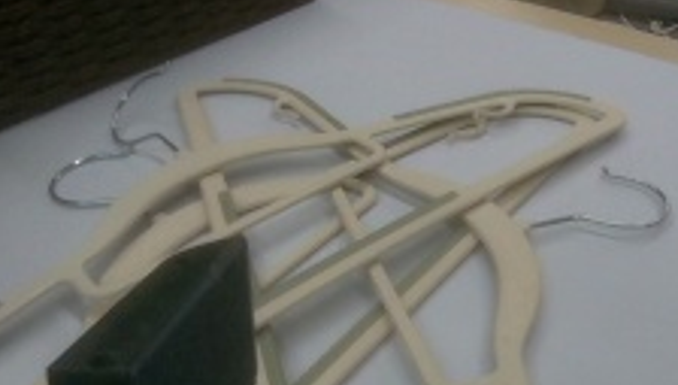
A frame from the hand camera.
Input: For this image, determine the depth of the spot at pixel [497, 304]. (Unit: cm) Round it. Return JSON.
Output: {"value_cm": 26}
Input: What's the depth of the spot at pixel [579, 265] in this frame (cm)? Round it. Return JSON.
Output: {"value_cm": 27}
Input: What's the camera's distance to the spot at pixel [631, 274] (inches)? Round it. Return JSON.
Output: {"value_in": 11}
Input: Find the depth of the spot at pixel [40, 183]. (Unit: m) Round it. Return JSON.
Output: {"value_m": 0.36}
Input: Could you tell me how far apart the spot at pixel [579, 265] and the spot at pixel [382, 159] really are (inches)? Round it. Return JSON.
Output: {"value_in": 5}
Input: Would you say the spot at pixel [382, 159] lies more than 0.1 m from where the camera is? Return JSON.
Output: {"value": true}
